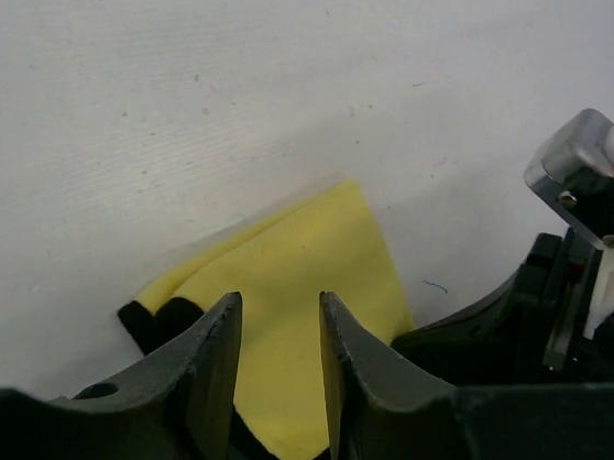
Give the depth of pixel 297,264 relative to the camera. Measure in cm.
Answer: Maybe 24.3 centimeters.
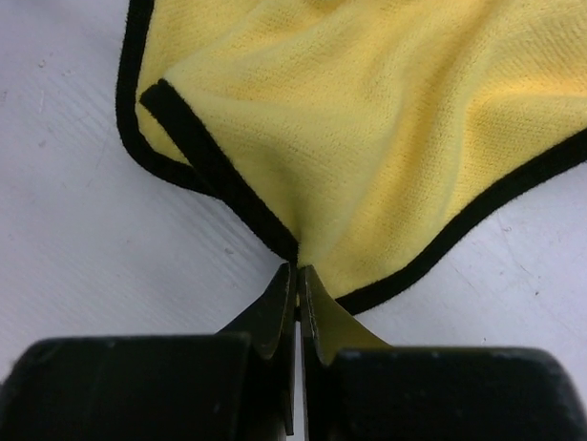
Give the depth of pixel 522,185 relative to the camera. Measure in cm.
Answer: Maybe 14.3 centimeters.
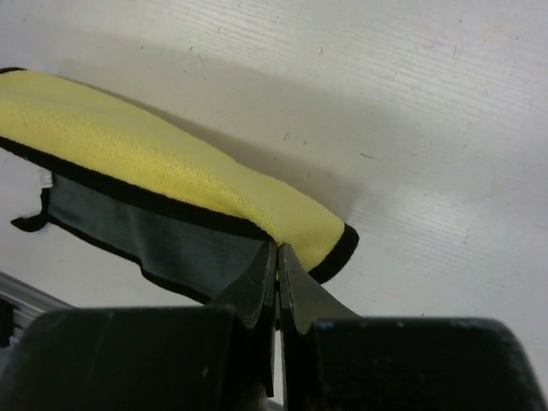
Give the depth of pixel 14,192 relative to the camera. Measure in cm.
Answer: Maybe 35.8 centimeters.
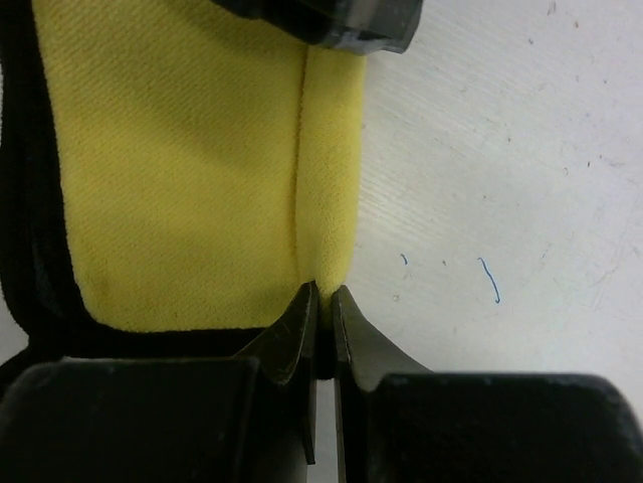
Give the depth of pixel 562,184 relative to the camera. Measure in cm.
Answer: Maybe 19.3 centimeters.
